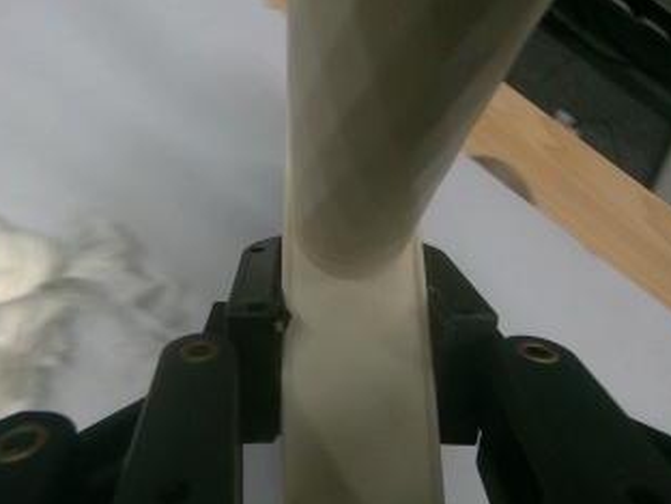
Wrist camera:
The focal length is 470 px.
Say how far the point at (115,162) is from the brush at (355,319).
Approx. 13.0 cm.
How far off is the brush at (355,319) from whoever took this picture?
Approx. 8.6 cm.
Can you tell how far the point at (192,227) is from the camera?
Approx. 17.1 cm.
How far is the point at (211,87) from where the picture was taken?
Approx. 20.1 cm.
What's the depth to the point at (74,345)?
Approx. 14.0 cm.
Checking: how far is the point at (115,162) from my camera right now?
Approx. 17.1 cm.
